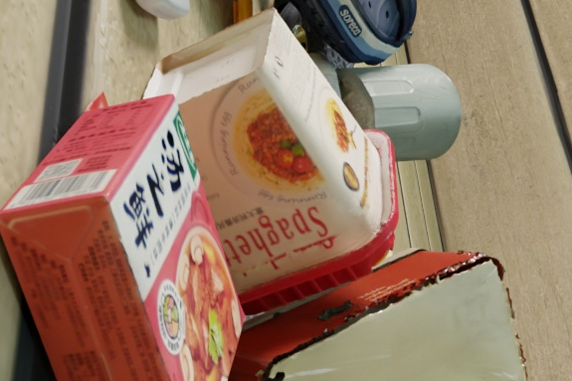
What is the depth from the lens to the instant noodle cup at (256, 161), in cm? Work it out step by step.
Edges: (225, 27), (343, 284)
Real span across the line of sight ≈ 15.1 cm
Apparent span = √((343 - 225)² + (284 - 27)²) = 283 px
Focal length ≈ 910 px
Distance from the camera = focal length · real span / apparent span = 910 · 15.1 / 283 = 48.6 cm
